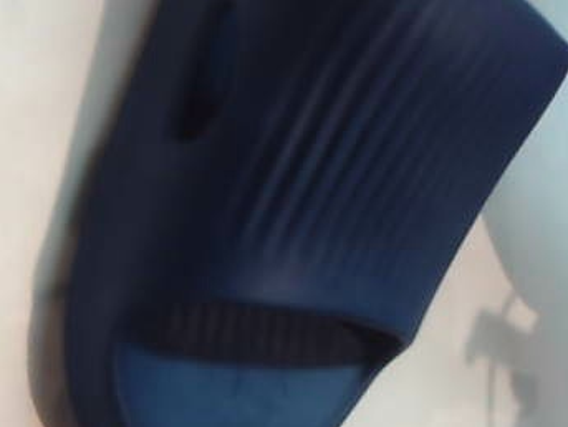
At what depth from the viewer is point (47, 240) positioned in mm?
187

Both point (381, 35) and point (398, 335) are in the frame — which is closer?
point (381, 35)

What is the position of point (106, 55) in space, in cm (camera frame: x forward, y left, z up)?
(19.6, 4.6, 4.1)

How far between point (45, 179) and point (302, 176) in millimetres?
65

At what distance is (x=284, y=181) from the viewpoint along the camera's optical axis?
17.2cm

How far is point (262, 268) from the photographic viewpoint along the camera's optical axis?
17.0 cm

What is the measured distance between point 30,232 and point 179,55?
0.057 meters

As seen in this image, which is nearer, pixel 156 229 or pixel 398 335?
pixel 156 229

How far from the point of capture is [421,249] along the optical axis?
7.90 inches

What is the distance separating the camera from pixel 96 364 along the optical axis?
0.574ft

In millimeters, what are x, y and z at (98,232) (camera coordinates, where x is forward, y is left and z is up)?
(183, 46, -5)

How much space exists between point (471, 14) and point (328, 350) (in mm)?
103

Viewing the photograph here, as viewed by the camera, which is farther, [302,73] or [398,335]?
[398,335]

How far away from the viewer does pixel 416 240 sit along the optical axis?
19.8cm

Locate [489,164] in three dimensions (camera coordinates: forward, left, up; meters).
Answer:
(0.208, -0.056, 0.013)

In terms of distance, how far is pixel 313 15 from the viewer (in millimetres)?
172

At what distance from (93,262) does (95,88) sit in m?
0.047

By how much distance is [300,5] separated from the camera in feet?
0.566

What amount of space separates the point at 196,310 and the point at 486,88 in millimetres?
93

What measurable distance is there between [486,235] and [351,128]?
15.8 cm

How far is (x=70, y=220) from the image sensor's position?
0.191 m
